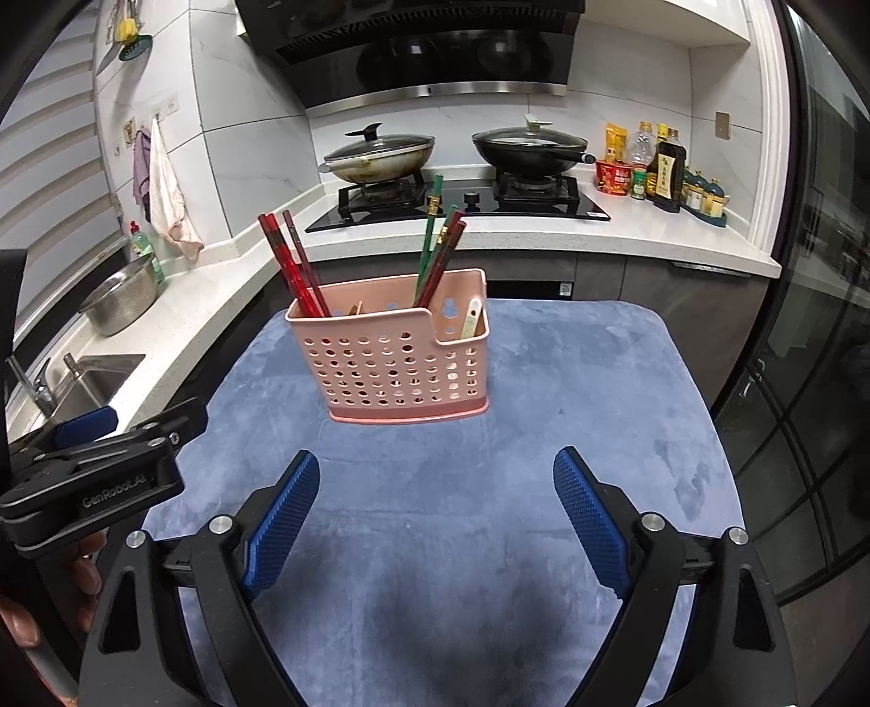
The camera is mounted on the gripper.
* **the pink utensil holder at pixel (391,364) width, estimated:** 18 cm
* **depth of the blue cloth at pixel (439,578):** 24 cm
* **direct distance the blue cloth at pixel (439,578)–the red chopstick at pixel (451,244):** 27 cm
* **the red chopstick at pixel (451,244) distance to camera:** 24 cm
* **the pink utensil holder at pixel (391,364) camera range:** 32 cm
